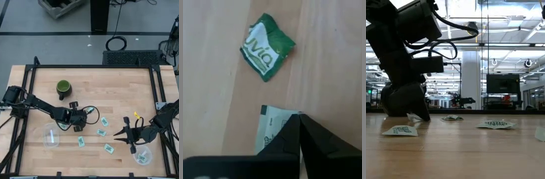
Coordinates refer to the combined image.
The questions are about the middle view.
Query: To grasp the crumpled green packet @ (266, 47), what opening width is needed? Report lengths in inches.
Result: About 1.3 inches.
